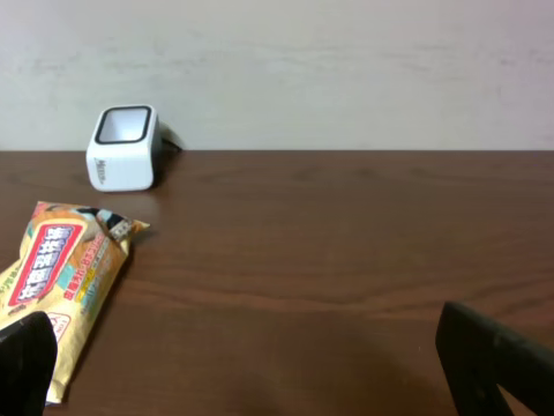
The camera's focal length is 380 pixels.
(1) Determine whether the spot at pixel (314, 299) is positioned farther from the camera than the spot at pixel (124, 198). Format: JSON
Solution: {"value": false}
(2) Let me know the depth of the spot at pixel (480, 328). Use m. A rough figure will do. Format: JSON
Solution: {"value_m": 0.08}
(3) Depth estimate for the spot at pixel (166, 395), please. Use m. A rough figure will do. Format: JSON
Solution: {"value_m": 0.25}
